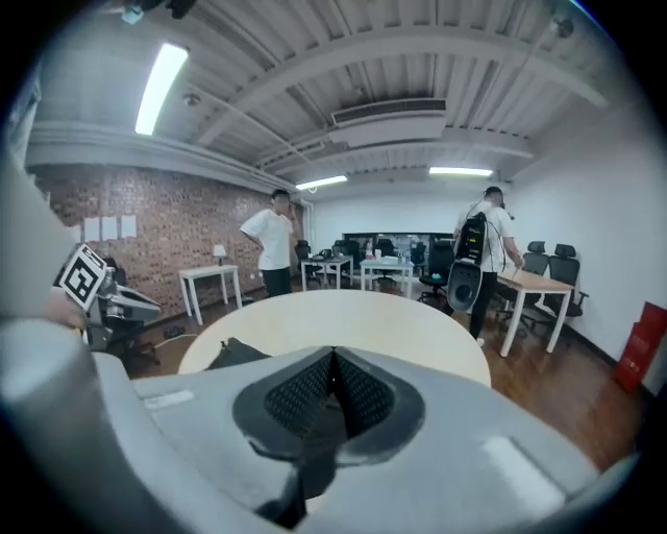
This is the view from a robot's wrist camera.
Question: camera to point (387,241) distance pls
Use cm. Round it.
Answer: approximately 428 cm

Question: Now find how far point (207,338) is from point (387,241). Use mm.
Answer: approximately 4393 mm

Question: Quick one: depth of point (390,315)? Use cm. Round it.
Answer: approximately 67 cm

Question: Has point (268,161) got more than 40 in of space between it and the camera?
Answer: yep

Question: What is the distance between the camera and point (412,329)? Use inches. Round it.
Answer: approximately 21 in

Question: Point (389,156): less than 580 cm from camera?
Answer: yep

